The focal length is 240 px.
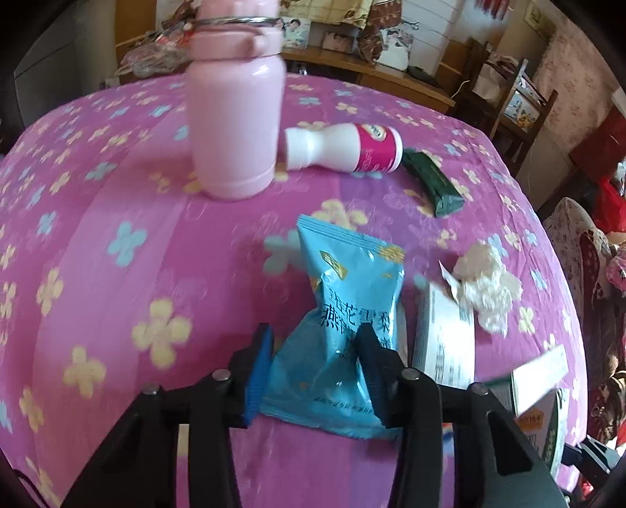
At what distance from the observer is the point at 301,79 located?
0.383 m

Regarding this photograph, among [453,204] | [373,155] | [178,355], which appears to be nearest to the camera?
[178,355]

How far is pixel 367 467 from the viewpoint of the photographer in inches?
3.96

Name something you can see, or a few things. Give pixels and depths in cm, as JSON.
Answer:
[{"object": "pink flowered tablecloth", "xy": [117, 273], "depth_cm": 13.0}, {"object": "blue snack packet", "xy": [344, 328], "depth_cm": 11.3}, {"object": "pink thermos", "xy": [235, 117], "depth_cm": 11.9}]

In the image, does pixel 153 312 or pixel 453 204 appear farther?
pixel 453 204

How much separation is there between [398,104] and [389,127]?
0.323 m

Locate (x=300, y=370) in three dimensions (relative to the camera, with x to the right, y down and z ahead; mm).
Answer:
(-6, 48, 107)

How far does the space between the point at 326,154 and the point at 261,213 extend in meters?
0.078

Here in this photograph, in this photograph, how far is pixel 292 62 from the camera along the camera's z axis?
0.882 m

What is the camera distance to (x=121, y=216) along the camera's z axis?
6.03 inches

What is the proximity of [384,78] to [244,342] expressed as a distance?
1.297 m

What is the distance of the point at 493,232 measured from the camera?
0.763 ft

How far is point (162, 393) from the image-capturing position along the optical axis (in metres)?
0.066

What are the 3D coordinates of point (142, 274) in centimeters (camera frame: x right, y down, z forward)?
(-11.6, 0.4, 13.4)

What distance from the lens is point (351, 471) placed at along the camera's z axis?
0.322 ft

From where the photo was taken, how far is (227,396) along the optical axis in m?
0.070

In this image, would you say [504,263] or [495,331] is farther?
[504,263]

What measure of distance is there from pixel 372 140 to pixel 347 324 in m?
0.161
